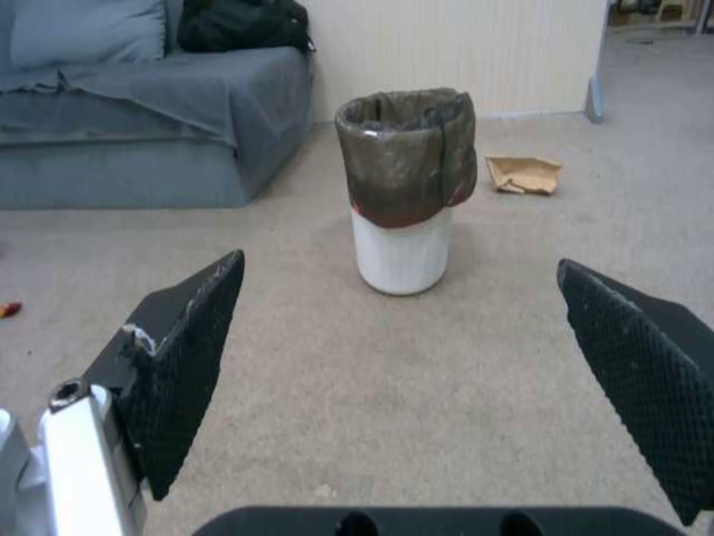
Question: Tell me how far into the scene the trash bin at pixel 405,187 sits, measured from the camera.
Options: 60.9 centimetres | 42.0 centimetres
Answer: 60.9 centimetres

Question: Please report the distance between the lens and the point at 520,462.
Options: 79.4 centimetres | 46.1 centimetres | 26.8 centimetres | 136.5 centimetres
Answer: 46.1 centimetres

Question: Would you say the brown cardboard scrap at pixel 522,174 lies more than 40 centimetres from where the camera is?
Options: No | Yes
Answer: Yes

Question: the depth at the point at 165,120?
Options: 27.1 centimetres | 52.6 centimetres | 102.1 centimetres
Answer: 102.1 centimetres

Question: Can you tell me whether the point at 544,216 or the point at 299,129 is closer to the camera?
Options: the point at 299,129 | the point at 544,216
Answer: the point at 544,216

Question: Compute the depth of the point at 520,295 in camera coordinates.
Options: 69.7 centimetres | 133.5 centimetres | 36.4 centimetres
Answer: 69.7 centimetres

